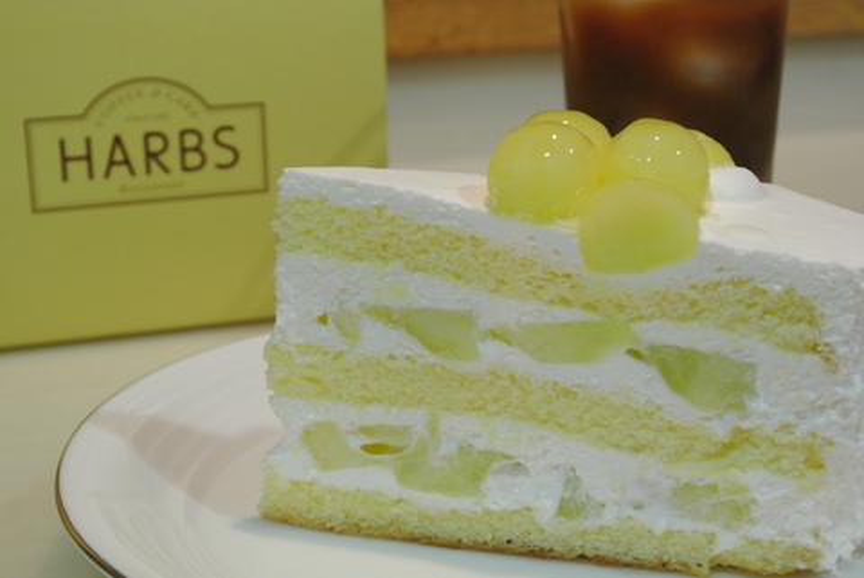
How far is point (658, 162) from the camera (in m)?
0.359
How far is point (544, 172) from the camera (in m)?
0.349
